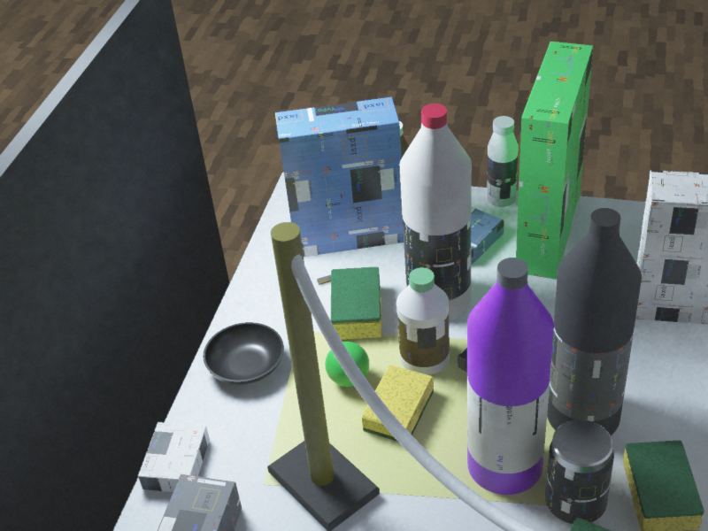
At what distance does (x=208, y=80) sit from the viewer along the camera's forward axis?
10.895 ft

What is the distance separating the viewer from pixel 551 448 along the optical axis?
113.0 cm

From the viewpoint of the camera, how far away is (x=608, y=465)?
1108 mm

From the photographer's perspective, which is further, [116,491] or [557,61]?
[116,491]

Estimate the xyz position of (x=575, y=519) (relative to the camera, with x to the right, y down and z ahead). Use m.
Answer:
(0.239, 0.274, 1.130)

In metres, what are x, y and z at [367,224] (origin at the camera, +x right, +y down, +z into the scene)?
(0.020, -0.059, 1.507)

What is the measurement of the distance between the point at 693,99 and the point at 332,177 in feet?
6.354

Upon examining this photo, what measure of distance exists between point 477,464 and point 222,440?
0.318 metres

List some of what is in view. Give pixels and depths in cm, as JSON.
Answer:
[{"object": "box", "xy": [343, 174], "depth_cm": 144.3}]

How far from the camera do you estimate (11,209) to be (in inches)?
46.66

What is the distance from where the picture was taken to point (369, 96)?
10.462 ft

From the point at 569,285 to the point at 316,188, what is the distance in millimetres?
464

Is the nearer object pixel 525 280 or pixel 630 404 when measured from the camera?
pixel 525 280

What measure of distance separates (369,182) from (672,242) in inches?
16.33

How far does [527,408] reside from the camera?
1102mm

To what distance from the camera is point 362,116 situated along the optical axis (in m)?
1.414

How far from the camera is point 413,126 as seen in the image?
305.0cm

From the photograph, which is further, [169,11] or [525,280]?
[169,11]
